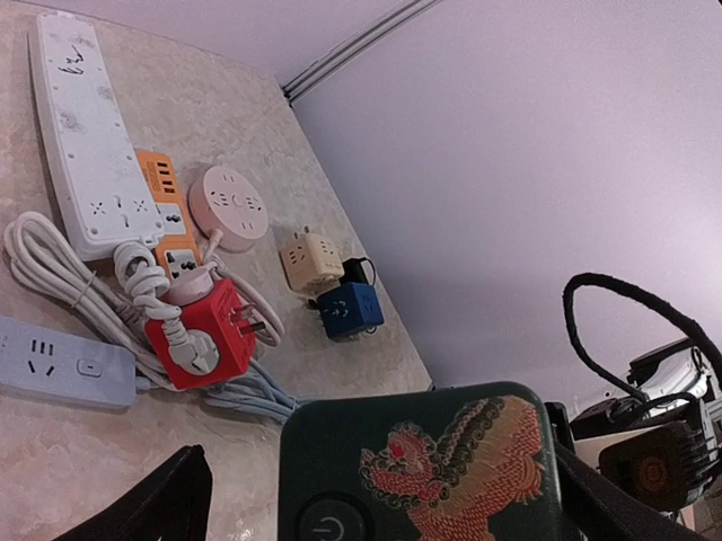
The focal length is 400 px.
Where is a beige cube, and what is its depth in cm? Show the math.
Pixel: (311, 259)
Edge pixels: (286, 273), (336, 248)
Span in the image = √((336 − 286)² + (273 − 248)²) = 56 px
Actual span ≈ 7.3 cm
Depth = focal length × actual span ÷ span in the image = 400 × 7.3 ÷ 56 = 52.1 cm
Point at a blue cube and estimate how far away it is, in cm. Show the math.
Pixel: (350, 309)
Edge pixels: (321, 318), (377, 299)
Span in the image = √((377 − 321)² + (318 − 299)²) = 59 px
Actual span ≈ 7.9 cm
Depth = focal length × actual span ÷ span in the image = 400 × 7.9 ÷ 59 = 53.6 cm
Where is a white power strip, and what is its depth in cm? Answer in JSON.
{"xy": [106, 203], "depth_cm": 25.9}
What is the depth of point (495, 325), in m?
0.743
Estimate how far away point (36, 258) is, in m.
0.220
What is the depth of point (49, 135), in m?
0.246
